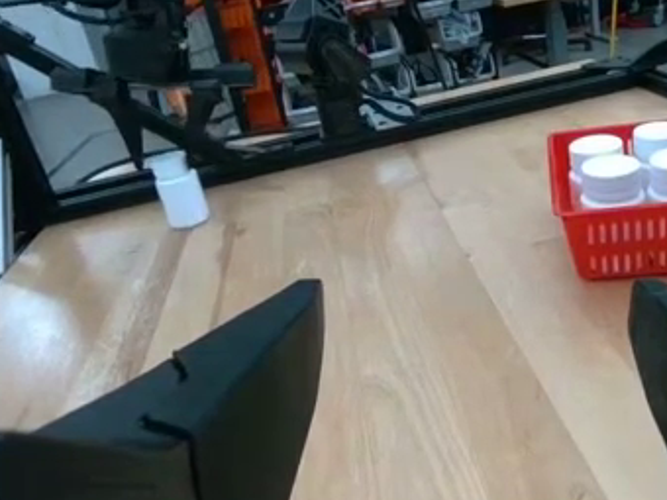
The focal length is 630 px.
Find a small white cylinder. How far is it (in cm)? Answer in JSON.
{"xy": [181, 193], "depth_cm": 62.4}
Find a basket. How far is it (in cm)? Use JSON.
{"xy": [652, 240], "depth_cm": 39.3}
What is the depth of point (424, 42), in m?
2.35
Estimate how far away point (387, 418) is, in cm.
33.2
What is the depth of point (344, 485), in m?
0.30
